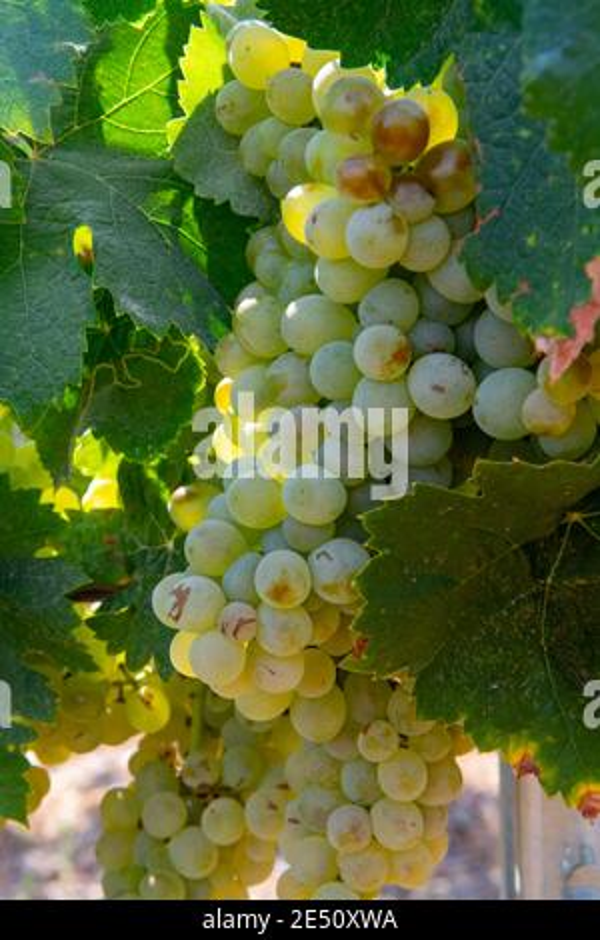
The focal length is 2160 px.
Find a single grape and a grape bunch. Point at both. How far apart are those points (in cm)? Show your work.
Single grape: pixel (503, 403), depth: about 46.5 cm
Grape bunch: pixel (197, 809), depth: about 62.4 cm
Difference in the image plane: about 13.4 cm
Depth difference = 62.4 - 46.5 = 15.9 cm
Distance = sqrt(difference in the image plane^2 + depth difference^2) = sqrt(13.4^2 + 15.9^2) = 20.8 cm
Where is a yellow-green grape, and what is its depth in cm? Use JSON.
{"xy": [257, 53], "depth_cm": 51.0}
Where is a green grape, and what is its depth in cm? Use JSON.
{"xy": [317, 323], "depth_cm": 49.2}
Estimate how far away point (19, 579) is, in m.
0.580
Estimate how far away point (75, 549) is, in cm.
60.5
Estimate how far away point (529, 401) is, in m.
0.461
